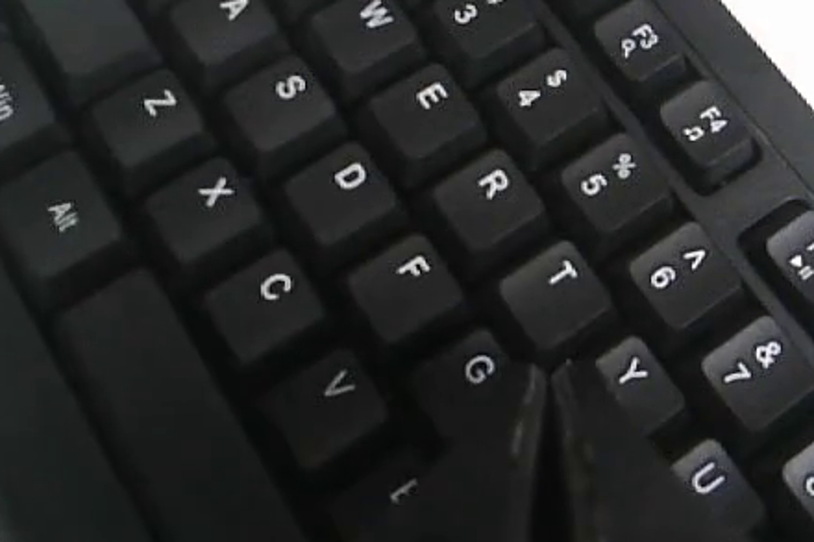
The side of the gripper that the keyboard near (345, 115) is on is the left.
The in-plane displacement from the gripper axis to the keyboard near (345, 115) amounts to 0.033m to the left and 0.037m up.
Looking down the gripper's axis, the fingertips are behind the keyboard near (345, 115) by 0.050m.
